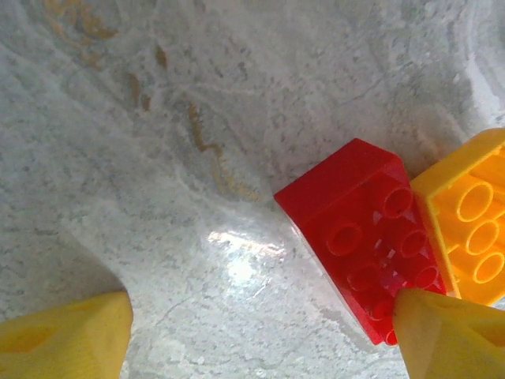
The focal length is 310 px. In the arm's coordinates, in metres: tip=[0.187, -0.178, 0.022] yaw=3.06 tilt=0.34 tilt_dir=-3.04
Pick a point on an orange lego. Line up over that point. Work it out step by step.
Orange lego: at (469, 229)
Going straight down, the gripper lands at: (248, 281)
Offset right in the picture ≈ 0.061 m
Offset up in the picture ≈ 0.021 m
Picture right, in the arm's axes = (cos(yaw), sin(yaw)) = (cos(3.06), sin(3.06)) = (-0.997, 0.082)
Picture up, in the arm's axes = (-sin(yaw), cos(yaw)) = (-0.082, -0.997)
Move = offset right × picture right + offset up × picture up = 0.061 × (-0.997, 0.082) + 0.021 × (-0.082, -0.997) = (-0.063, -0.016) m
Target = tip + move = (0.187, -0.178) + (-0.063, -0.016) = (0.124, -0.194) m
Distance to move = √((-0.063)² + (-0.016)²) = 0.065 m
Lined up already (within 0.02 m)? 0.065 ≥ 0.02, so no
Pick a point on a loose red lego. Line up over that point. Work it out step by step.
Loose red lego: at (359, 237)
Going straight down, the gripper lands at: (248, 281)
Offset right in the picture ≈ 0.023 m
Offset up in the picture ≈ 0.025 m
Picture right, in the arm's axes = (cos(yaw), sin(yaw)) = (cos(3.06), sin(3.06)) = (-0.997, 0.082)
Picture up, in the arm's axes = (-sin(yaw), cos(yaw)) = (-0.082, -0.997)
Move = offset right × picture right + offset up × picture up = 0.023 × (-0.997, 0.082) + 0.025 × (-0.082, -0.997) = (-0.025, -0.023) m
Target = tip + move = (0.187, -0.178) + (-0.025, -0.023) = (0.162, -0.201) m
Distance to move = √((-0.025)² + (-0.023)²) = 0.034 m
Lined up already (within 0.02 m)? 0.034 ≥ 0.02, so no
